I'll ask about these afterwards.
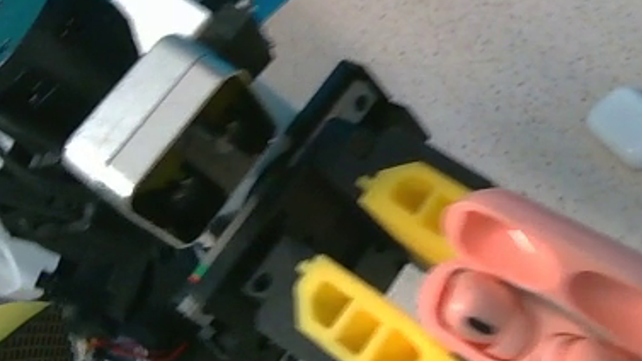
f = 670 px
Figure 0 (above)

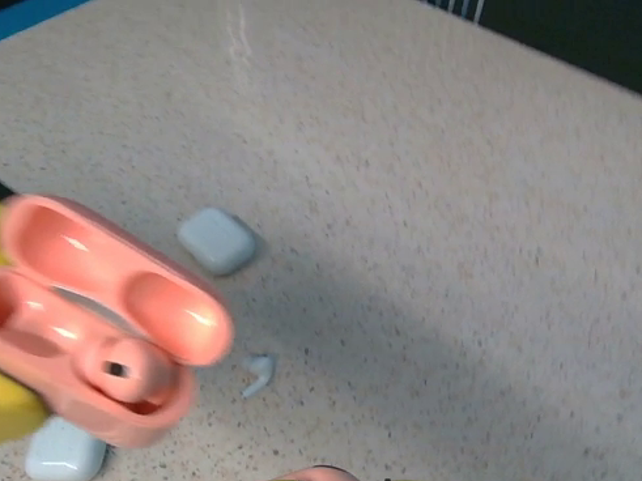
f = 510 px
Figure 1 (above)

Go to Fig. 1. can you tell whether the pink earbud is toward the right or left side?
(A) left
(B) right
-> A
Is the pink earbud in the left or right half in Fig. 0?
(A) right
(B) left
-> A
